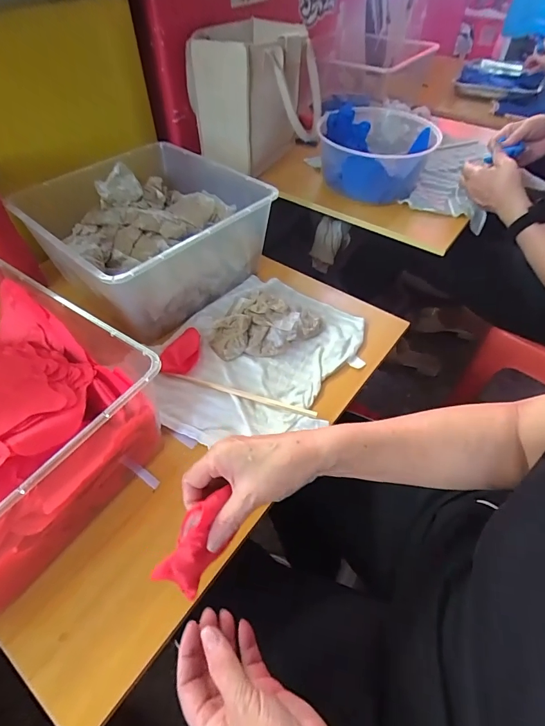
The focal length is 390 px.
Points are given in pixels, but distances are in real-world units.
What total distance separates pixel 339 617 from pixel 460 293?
0.696 meters

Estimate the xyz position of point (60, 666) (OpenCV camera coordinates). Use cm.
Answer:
(-18.1, 25.9, 33.1)

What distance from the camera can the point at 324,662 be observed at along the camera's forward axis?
37.3cm

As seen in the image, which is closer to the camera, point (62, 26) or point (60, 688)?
point (60, 688)

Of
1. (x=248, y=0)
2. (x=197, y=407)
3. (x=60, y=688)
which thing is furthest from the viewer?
(x=248, y=0)

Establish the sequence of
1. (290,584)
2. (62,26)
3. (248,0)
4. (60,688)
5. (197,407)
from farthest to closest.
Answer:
(248,0)
(62,26)
(197,407)
(290,584)
(60,688)

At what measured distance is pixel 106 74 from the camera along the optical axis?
70.6 cm

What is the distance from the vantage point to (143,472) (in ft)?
1.450

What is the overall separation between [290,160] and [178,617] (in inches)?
35.01

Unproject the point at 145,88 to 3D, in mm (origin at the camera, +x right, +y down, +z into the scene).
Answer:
(-247, -535, 755)

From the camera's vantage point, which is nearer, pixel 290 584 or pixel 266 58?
pixel 290 584

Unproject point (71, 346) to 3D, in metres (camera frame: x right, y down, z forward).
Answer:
(-0.248, -0.020, 0.478)

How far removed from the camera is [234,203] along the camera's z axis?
665mm

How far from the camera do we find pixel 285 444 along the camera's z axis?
0.334m

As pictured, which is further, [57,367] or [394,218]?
[394,218]

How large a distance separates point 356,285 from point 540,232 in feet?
1.690

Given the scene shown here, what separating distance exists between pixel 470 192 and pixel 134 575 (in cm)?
79.0

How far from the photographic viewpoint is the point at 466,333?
1.233 meters

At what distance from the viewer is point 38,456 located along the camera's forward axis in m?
0.379

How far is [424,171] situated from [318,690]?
89.2 centimetres

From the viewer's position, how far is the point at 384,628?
39.8 cm

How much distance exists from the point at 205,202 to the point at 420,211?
1.304ft

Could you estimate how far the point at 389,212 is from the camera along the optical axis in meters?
0.730
